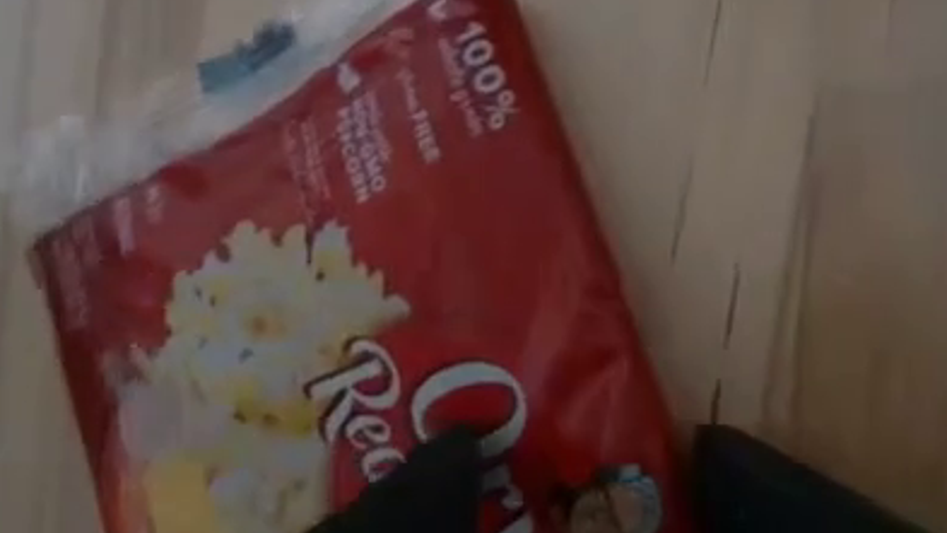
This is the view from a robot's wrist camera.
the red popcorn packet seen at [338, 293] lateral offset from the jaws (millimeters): left: 38
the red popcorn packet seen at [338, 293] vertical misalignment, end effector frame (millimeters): up: 21
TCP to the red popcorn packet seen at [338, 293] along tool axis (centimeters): 1.1
